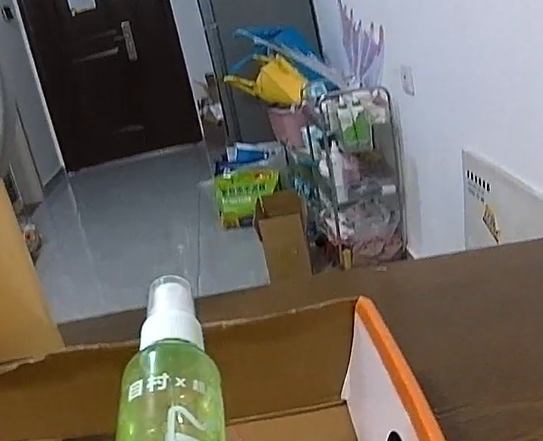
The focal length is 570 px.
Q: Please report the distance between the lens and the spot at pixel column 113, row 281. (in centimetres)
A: ~252.0 centimetres
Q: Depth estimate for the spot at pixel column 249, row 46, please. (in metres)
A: ~2.681 metres
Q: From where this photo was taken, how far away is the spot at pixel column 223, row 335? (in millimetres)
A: ~299 millimetres
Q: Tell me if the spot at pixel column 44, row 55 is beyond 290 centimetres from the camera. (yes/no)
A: yes
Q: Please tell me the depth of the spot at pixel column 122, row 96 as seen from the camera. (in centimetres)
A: ~437.9 centimetres
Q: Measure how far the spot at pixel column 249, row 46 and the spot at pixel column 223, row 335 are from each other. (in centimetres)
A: ~255.2 centimetres
